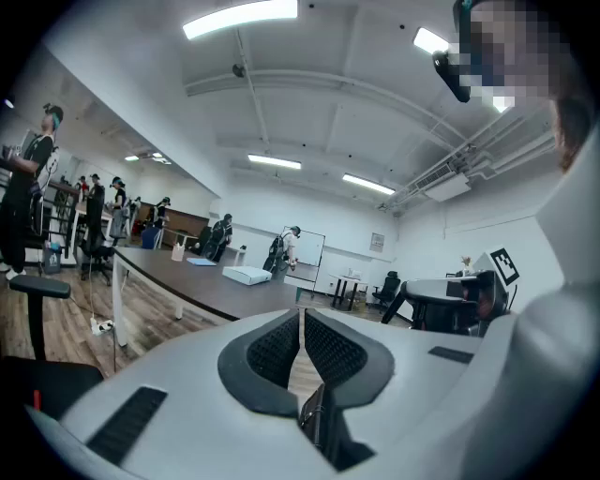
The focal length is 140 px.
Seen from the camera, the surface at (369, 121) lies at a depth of 200 centimetres.
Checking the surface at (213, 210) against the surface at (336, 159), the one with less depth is the surface at (336, 159).
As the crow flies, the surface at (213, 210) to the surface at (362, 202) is 494 centimetres.
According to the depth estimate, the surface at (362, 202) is 444 centimetres from the camera.
